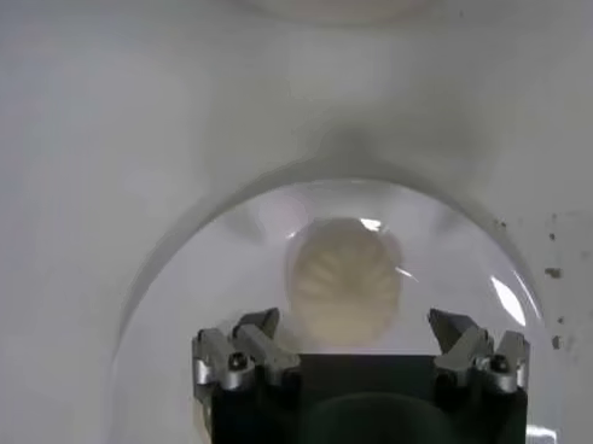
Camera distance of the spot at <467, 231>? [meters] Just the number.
0.272
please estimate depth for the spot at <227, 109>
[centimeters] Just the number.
30.7
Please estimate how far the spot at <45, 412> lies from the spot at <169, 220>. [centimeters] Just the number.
15.5
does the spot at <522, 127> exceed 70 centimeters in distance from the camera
no
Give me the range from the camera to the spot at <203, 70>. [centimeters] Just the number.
30.9
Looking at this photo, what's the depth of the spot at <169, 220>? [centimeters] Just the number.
30.1
